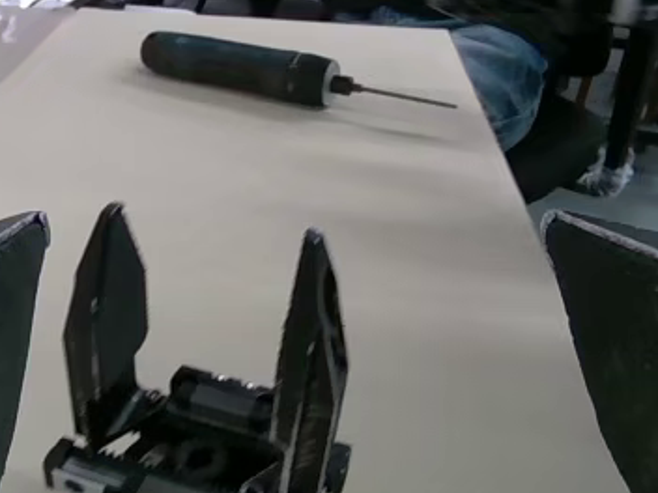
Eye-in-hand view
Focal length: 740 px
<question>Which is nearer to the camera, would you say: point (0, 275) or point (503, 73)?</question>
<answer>Point (0, 275), it seems.</answer>
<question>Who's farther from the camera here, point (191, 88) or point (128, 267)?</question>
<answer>That's point (191, 88).</answer>
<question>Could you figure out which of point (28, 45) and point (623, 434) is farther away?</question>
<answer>The farther one is point (28, 45).</answer>
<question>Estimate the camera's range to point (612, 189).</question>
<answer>That's 45.9 in.</answer>
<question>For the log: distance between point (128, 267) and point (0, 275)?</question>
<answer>The distance is about 4.5 in.</answer>
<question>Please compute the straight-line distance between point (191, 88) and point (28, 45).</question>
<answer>About 7.5 in, straight-line.</answer>
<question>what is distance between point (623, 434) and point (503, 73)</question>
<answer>Close to 40.0 in.</answer>
